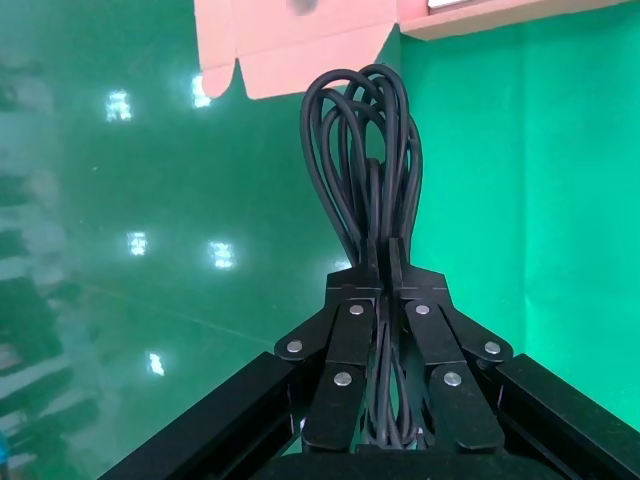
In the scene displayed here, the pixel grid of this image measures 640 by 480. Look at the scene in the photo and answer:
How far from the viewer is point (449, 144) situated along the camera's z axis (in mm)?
376

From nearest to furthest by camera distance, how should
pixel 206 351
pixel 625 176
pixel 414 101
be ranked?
pixel 625 176 < pixel 414 101 < pixel 206 351

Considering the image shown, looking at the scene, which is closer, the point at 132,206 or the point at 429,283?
the point at 429,283

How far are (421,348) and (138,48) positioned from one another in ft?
1.764

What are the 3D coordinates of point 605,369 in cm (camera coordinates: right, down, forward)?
(23.3, 10.6, 33.2)

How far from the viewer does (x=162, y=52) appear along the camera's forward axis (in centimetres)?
49.5

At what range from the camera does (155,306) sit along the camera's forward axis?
2.002 feet

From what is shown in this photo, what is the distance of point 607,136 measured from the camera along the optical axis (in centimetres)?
30.0

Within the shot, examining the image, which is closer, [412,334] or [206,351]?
[412,334]

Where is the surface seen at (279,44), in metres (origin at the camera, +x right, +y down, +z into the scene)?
(-0.035, -0.175, 0.396)

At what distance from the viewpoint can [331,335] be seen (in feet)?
0.364

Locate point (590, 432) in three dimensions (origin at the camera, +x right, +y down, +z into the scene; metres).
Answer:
(0.050, 0.036, 0.076)

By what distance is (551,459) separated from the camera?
0.276 feet

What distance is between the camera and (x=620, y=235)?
30.7cm

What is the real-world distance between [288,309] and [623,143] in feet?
1.076

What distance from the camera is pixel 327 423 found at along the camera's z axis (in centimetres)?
8.1

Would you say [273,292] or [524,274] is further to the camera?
[273,292]

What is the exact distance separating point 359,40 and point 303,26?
57 millimetres

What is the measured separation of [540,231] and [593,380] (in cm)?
13.3

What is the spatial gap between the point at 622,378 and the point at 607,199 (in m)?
0.146

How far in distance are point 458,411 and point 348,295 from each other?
57mm

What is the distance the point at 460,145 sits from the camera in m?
0.370

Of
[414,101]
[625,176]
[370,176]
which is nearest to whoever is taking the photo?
[370,176]
